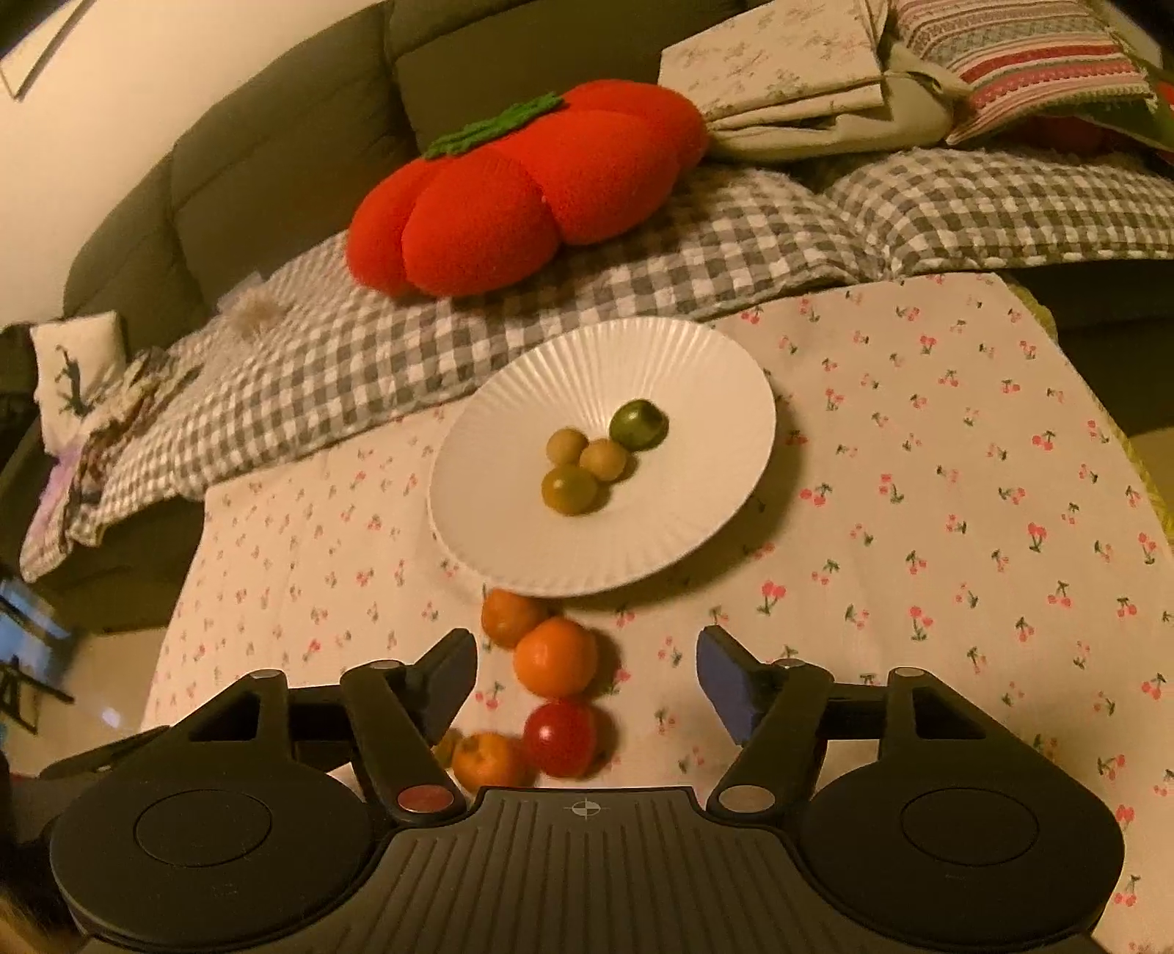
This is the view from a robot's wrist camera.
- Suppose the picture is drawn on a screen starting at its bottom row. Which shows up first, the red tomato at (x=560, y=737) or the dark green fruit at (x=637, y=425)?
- the red tomato
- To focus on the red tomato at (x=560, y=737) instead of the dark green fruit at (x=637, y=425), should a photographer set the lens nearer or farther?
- nearer
